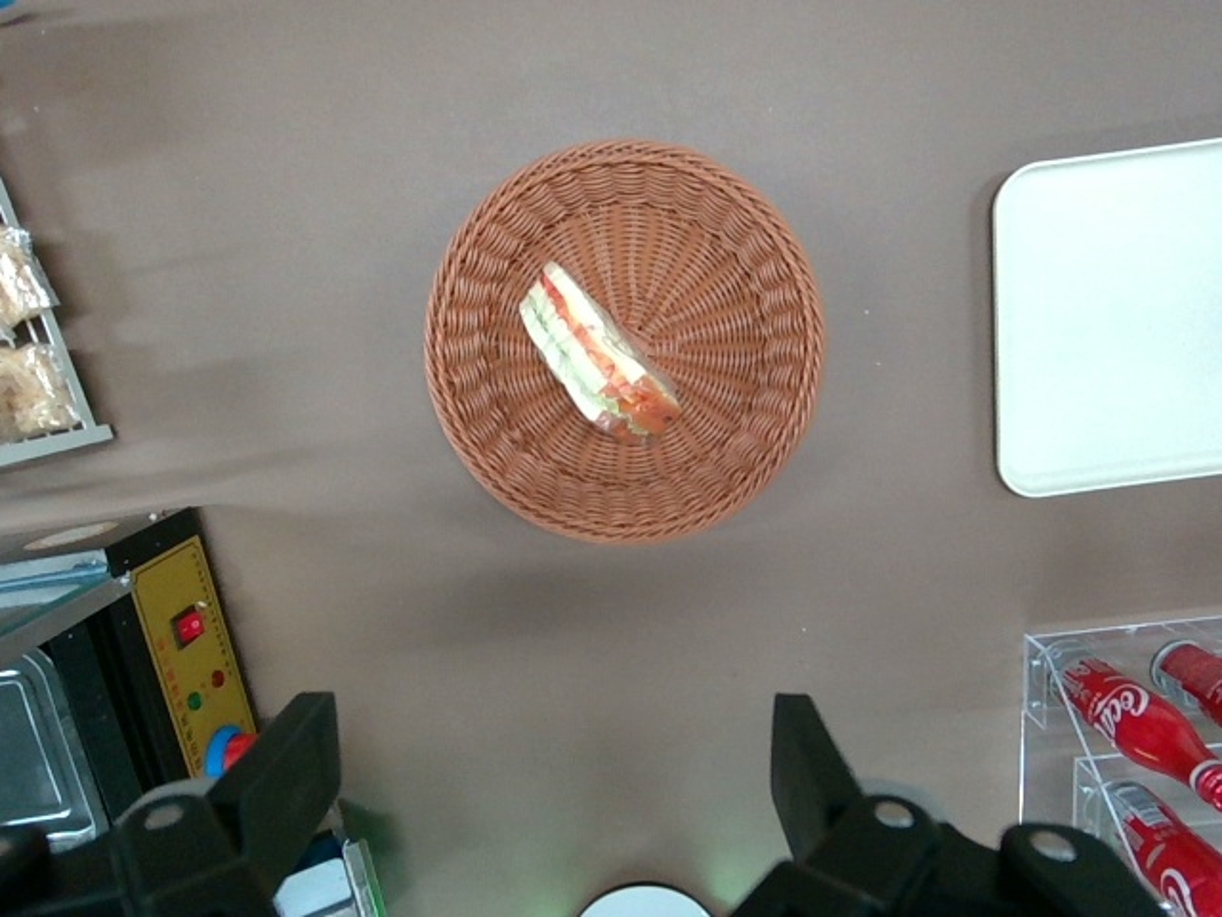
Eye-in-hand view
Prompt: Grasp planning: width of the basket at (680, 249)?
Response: ~0.290m

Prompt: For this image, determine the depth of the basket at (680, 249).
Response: ~0.570m

